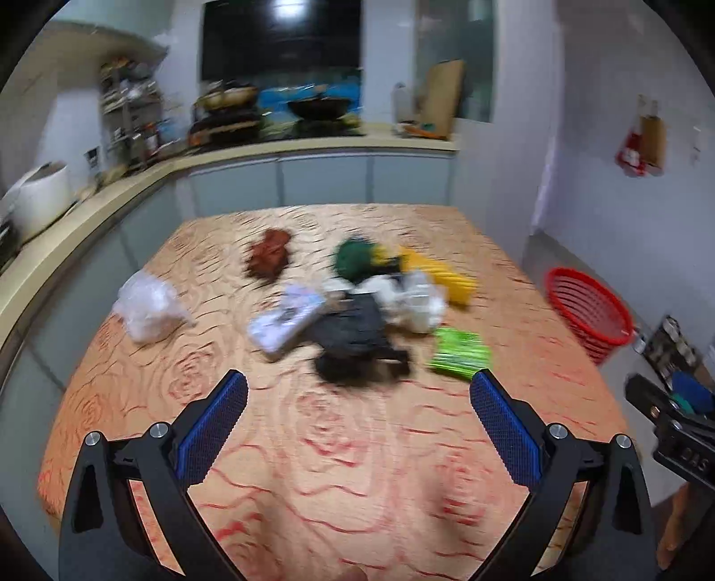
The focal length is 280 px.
**Question:** Tell me by how much point (228, 296) is farther from the camera than the table near (357, 446).
**Answer:** 14.3 cm.

**Question:** what depth is the green wrapper near (460, 353) at
**Answer:** 24.0 cm.

**Question:** Between the table near (357, 446) and the white bag near (415, 300), how far is it?
**Answer:** 13.9 cm.

**Question:** Could you check which is nearer to the camera, the brown scrap near (269, 258) or the white bag near (415, 300)?
**Answer:** The white bag.

**Question:** Camera distance of the black plastic bag near (357, 343)?
**Answer:** 20.1 cm.

**Question:** How far does the yellow packet near (447, 272) lie from the point of view of this shot?
**Answer:** 30.4 cm.

**Question:** I'd like to know how much farther point (512, 142) is than the white box near (286, 322) from where the camera is.
**Answer:** 53.9 cm.

**Question:** I'd like to know which is nearer the camera: point (224, 86) or point (200, 328).
**Answer:** Point (200, 328).

